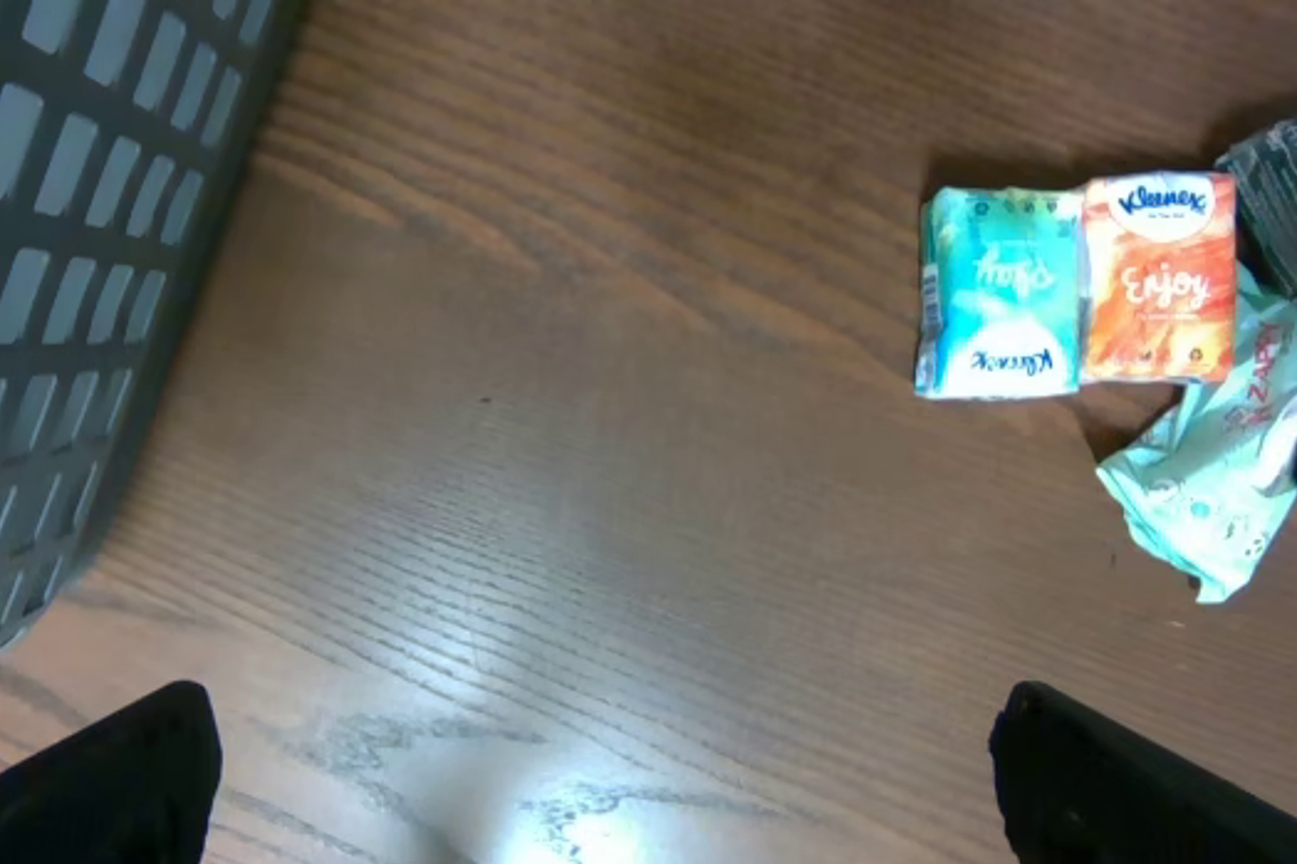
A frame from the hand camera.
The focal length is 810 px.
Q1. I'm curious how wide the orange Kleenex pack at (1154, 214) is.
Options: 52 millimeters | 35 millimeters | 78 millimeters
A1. 52 millimeters

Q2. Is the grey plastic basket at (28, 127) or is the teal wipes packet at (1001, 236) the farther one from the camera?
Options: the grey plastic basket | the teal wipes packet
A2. the teal wipes packet

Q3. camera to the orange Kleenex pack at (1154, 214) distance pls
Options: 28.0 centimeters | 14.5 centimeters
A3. 28.0 centimeters

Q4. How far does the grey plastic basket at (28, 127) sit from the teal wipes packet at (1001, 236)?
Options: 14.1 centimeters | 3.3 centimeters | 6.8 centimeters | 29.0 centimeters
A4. 29.0 centimeters

